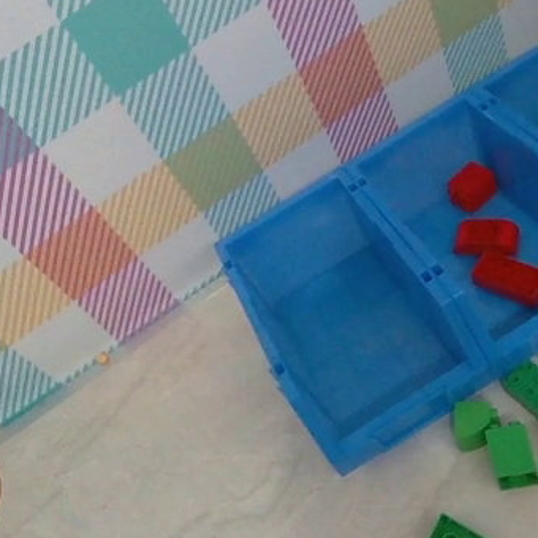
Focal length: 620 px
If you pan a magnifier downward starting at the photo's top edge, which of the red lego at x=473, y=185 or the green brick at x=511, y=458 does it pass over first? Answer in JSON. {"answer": "the red lego"}
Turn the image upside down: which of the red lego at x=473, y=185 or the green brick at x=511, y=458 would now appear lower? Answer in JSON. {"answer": "the red lego"}
